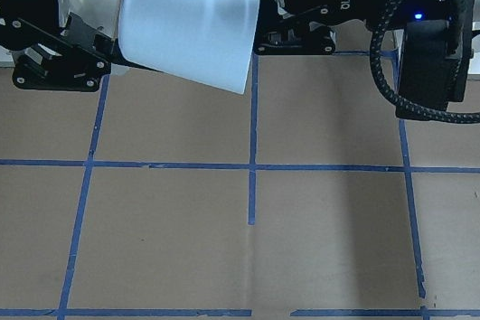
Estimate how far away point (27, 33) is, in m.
0.409
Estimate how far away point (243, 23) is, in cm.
39.8
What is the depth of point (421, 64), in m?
0.340
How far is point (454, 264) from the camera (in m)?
0.902
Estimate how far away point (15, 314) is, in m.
0.834
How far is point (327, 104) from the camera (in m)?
1.038
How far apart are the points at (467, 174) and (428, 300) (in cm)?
22.8
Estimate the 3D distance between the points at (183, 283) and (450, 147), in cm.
47.0
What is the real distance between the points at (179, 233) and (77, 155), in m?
0.216
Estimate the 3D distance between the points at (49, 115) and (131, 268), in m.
0.310
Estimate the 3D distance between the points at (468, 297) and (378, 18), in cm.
57.6
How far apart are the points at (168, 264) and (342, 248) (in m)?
0.247
